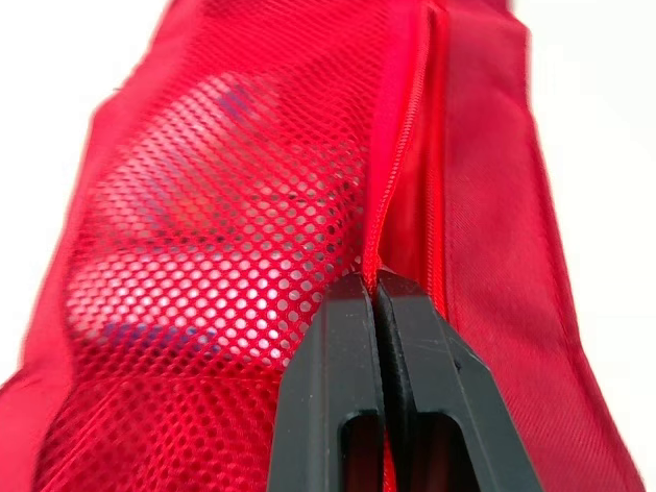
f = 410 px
### Please report the distance between the lens and point (556, 400). A rough figure will do.
99 millimetres

### What's the range from the camera to point (199, 41)? A rough figure will do.
162 millimetres

### Less than 230 millimetres between the lens and point (406, 214)? Yes or no?
Yes

### If you stretched a string from point (231, 375) straight to point (556, 400), how long would it be? A rough figure will do.
82 millimetres

